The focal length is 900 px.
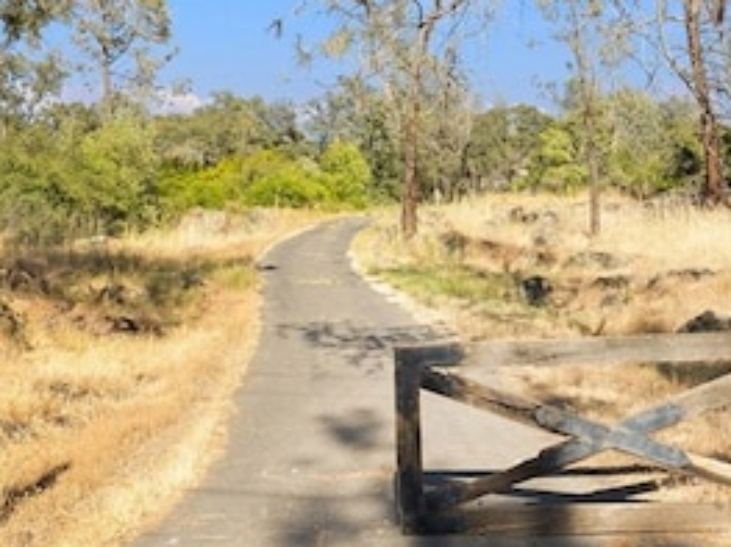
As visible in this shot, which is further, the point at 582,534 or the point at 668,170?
the point at 668,170

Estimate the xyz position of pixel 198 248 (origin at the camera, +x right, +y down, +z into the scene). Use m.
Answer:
(-6.22, -0.99, 34.01)

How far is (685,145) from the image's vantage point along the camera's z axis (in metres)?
49.7

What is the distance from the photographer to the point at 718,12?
23.5 ft

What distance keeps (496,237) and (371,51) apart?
914 inches

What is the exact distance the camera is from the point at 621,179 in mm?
50226

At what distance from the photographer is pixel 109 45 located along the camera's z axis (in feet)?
143

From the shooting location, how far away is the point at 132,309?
19.1 m

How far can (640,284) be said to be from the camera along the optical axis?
1673cm

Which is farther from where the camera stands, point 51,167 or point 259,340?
point 51,167

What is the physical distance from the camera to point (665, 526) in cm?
558

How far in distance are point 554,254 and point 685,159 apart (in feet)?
103

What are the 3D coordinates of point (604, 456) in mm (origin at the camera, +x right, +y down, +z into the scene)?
(2056, 1561, 7650)

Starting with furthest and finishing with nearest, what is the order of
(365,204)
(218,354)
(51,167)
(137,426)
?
(365,204)
(51,167)
(218,354)
(137,426)

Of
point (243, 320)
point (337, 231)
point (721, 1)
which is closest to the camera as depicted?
point (721, 1)

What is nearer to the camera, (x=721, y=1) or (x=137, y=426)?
(x=721, y=1)

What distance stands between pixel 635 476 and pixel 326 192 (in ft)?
224

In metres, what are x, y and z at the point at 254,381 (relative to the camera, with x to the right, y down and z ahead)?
(-1.41, 1.37, 11.61)

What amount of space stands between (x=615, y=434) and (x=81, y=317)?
1414cm

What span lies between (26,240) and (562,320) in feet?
51.5

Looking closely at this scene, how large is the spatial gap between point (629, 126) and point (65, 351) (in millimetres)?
28321

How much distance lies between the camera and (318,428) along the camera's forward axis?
29.5 ft

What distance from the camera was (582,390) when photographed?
9.75 meters
